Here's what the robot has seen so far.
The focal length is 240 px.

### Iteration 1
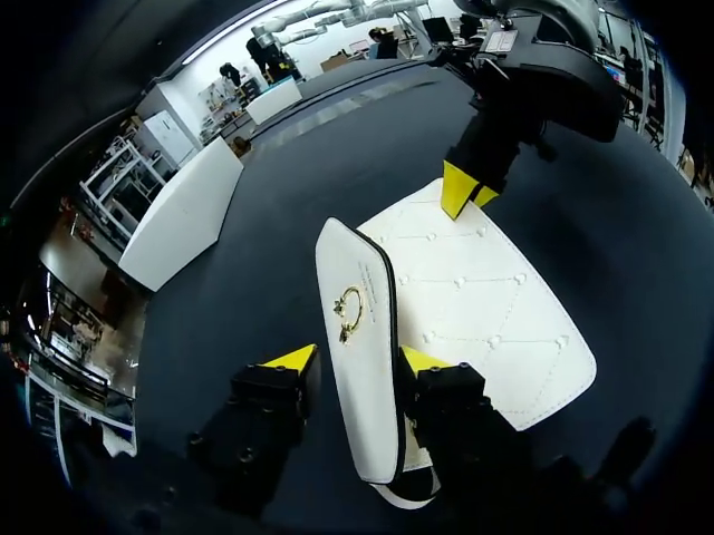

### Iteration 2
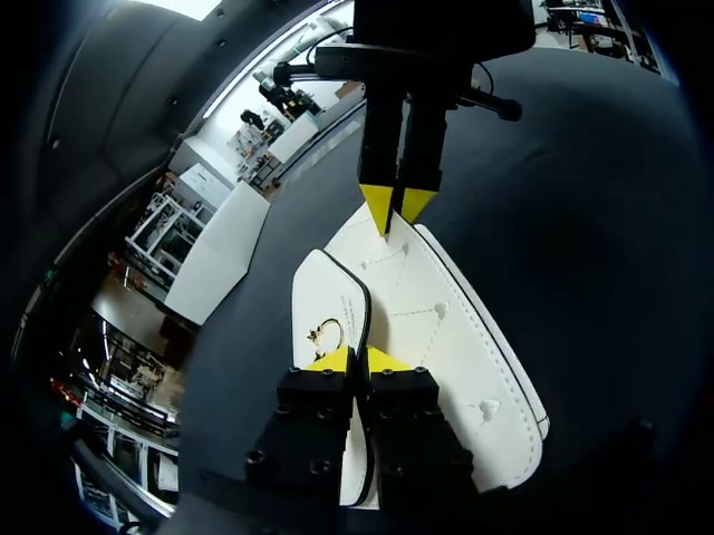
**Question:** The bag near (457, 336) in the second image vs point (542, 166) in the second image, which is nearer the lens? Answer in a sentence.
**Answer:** It looks like the bag near (457, 336) in the second image is nearer.


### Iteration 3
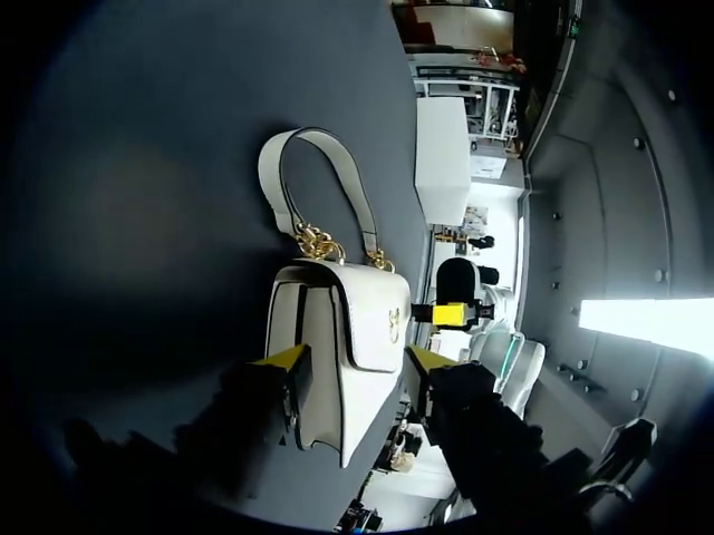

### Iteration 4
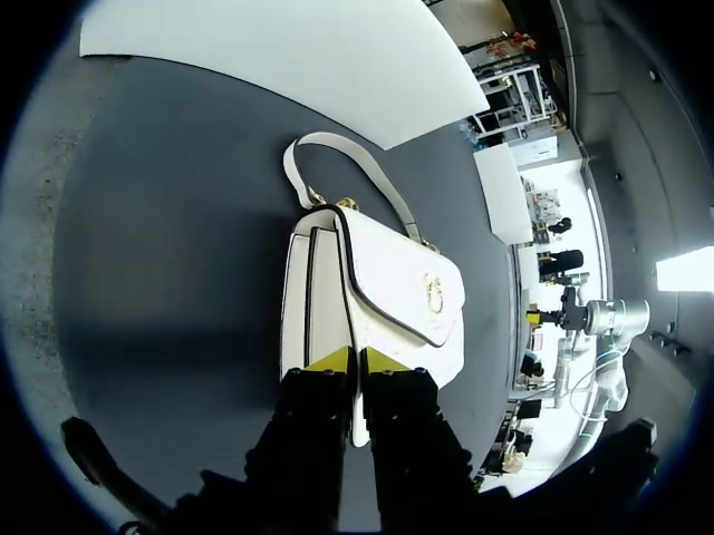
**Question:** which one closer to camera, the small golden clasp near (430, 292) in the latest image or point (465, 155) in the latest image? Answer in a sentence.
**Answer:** Pretty sure it's the small golden clasp near (430, 292) in the latest image.

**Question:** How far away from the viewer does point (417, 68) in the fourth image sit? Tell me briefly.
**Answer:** Roughly 14.5 cm from the viewpoint.

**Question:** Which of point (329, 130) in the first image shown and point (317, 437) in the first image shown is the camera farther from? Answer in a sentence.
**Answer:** Point (329, 130) in the first image shown is further.

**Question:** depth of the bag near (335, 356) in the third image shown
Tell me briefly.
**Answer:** 11.8 cm, roughly.

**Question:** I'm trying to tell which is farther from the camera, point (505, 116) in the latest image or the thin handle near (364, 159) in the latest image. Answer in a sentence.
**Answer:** Point (505, 116) in the latest image is farther.

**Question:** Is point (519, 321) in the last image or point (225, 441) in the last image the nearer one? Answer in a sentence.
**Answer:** The nearer one is point (225, 441) in the last image.

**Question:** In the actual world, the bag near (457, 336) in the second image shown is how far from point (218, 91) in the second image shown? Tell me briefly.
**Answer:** About 600.0 cm, straight-line.

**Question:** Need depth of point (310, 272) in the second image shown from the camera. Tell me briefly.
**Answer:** Estimated at 20.4 cm.

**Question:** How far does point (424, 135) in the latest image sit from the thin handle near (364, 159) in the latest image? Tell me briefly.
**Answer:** Around 26.9 cm, point to point.

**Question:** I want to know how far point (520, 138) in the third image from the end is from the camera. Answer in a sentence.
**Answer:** The camera is 19.1 cm from point (520, 138) in the third image from the end.

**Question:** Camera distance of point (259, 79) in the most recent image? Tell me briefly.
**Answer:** Depth: 14.5 cm.

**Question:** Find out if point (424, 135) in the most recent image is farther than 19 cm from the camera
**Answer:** Yes.

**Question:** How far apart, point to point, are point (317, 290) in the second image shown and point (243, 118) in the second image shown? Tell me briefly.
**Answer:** Straight line: 567.3 cm.

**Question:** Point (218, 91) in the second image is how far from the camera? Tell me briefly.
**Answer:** 346.5 cm.

